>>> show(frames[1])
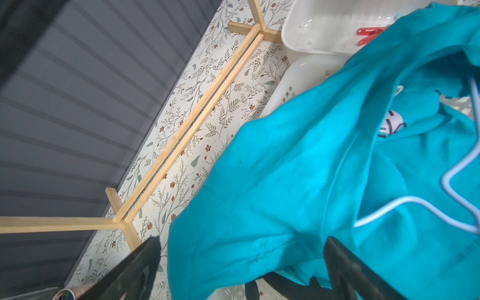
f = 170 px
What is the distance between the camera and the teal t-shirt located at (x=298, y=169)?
About 131mm.
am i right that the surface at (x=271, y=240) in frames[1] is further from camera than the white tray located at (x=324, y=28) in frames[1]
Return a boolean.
False
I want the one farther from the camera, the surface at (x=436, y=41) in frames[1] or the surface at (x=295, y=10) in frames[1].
The surface at (x=295, y=10) in frames[1].
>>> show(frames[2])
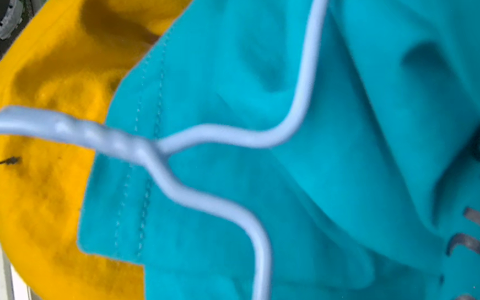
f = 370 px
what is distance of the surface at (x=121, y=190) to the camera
About 110mm.
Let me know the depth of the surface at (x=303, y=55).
About 82mm.
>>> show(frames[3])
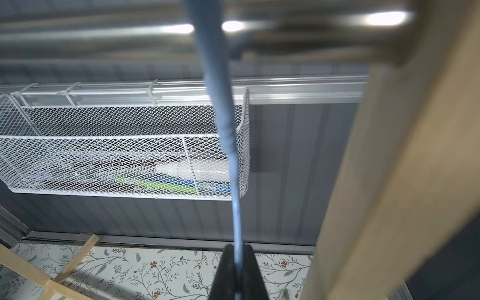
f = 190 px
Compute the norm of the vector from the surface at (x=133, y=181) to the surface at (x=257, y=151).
About 221mm.
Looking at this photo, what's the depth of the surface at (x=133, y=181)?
About 287mm.
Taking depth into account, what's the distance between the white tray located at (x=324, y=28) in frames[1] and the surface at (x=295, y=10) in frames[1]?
About 81mm.
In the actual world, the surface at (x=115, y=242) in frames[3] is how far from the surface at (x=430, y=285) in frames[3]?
About 855mm.
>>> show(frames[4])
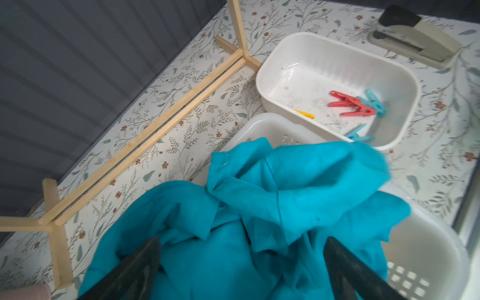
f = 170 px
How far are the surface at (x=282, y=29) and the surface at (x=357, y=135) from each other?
About 356mm.
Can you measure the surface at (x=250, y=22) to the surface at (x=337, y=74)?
About 333mm.
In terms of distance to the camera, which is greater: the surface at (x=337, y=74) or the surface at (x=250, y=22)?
The surface at (x=250, y=22).
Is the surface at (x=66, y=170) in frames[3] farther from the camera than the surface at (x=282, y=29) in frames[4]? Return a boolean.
False
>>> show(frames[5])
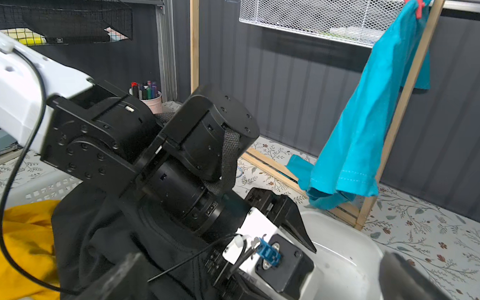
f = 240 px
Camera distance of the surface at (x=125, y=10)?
About 810mm.
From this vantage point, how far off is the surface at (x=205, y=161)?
About 220mm.
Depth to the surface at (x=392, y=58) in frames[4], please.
About 361mm.
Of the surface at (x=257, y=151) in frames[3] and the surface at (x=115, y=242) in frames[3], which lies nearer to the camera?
The surface at (x=257, y=151) in frames[3].
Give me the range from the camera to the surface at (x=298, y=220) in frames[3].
About 506mm.
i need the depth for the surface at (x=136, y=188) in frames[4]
About 386mm.
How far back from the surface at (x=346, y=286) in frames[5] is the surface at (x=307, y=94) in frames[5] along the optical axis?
About 322mm.
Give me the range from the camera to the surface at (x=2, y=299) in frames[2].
About 281mm.
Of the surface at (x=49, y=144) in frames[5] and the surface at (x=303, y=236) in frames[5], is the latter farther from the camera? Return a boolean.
True
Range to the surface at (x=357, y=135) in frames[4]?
About 307mm.
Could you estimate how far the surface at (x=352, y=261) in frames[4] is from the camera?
About 74mm.
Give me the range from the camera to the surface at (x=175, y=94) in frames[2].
About 113mm.
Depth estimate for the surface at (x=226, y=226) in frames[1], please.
About 142mm.
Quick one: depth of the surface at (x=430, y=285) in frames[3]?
About 438mm.
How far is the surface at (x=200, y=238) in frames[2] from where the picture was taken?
About 105mm.
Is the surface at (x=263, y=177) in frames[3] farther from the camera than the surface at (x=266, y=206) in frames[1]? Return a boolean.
True
